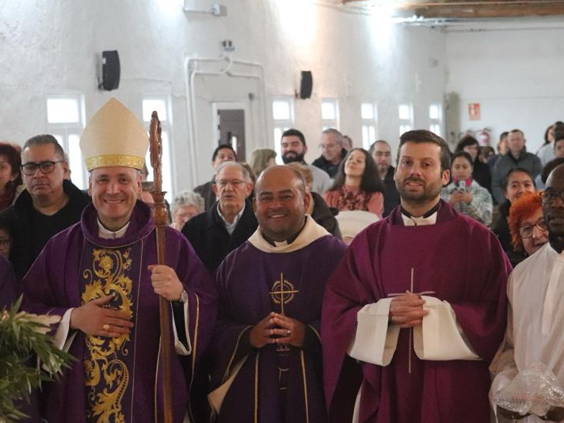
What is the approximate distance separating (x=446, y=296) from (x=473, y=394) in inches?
15.4

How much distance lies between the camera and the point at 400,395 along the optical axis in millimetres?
4278

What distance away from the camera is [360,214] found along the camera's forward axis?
24.0ft

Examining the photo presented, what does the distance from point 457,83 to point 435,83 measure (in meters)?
0.95

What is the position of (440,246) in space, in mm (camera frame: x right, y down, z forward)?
(625, 139, 4293)

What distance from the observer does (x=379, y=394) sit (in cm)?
430

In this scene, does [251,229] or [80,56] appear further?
[80,56]

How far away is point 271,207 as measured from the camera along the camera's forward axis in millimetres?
4519

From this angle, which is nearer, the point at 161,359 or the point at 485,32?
the point at 161,359

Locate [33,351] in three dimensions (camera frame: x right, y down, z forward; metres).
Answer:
(-0.82, 0.46, 3.64)

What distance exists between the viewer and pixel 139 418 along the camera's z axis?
4.40m

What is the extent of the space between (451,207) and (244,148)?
31.2ft

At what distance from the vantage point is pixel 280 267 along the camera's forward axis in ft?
15.0

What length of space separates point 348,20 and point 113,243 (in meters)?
13.3

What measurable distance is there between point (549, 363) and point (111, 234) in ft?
6.08

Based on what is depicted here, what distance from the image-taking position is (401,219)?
4.43 meters

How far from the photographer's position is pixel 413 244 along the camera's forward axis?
4.32 m

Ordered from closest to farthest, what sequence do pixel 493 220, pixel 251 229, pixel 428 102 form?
pixel 251 229 < pixel 493 220 < pixel 428 102

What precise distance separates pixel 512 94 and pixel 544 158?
7564 mm

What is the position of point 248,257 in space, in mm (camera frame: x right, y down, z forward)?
(-143, 197, 4647)

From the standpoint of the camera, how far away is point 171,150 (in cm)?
1195

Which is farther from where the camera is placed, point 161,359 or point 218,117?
point 218,117

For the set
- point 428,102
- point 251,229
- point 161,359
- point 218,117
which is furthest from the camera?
point 428,102
